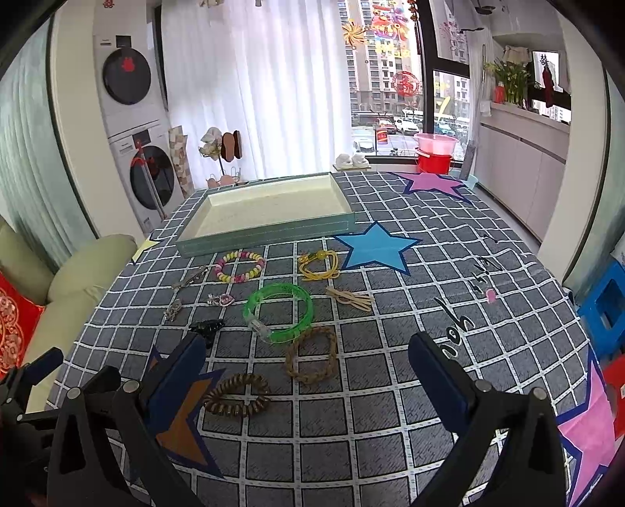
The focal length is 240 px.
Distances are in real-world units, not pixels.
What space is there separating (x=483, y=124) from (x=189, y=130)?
103.33 inches

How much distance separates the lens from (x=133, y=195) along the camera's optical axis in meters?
1.239

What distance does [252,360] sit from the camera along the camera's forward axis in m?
0.215

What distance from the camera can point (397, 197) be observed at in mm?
450

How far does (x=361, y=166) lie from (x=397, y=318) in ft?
5.690

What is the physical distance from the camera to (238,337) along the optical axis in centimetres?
23.8

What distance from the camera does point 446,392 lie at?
0.216 ft

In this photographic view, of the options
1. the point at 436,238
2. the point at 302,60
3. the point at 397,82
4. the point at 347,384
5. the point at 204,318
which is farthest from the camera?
the point at 397,82

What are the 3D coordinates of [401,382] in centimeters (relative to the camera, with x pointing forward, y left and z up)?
(17.9, -8.3, -10.1)

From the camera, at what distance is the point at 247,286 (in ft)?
0.984

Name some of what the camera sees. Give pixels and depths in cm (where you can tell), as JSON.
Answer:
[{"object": "brown coil hair tie", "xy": [236, 399]}, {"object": "yellow cord bracelet", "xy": [320, 265]}, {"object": "blue stool", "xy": [605, 304]}, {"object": "pink-and-yellow bead bracelet", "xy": [239, 266]}, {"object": "shallow teal tray", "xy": [269, 236], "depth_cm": 35.7}, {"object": "brown braided bracelet", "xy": [311, 359]}]

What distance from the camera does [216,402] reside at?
0.181m

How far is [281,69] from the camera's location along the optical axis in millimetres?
1391

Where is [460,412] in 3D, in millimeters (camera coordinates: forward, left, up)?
(55, -50, -47)

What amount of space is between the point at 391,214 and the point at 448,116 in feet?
6.919

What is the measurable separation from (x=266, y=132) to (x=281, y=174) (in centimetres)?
40.2

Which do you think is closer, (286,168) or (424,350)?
(424,350)

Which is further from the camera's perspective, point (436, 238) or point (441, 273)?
point (436, 238)
